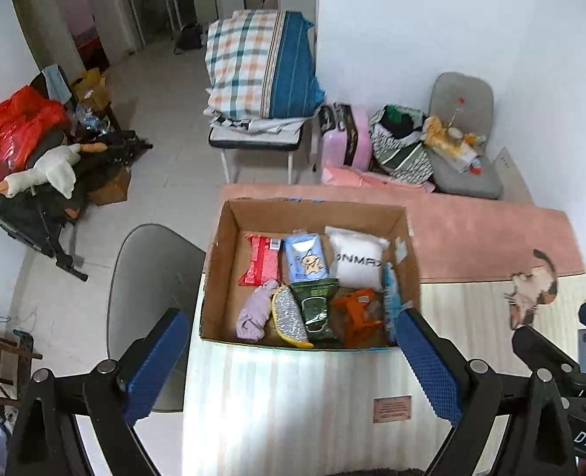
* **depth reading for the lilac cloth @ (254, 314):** 40.6 cm
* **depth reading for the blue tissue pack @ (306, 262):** 47.4 cm
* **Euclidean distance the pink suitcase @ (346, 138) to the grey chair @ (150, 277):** 87.6 cm
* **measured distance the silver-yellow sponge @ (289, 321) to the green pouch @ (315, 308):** 4.6 cm
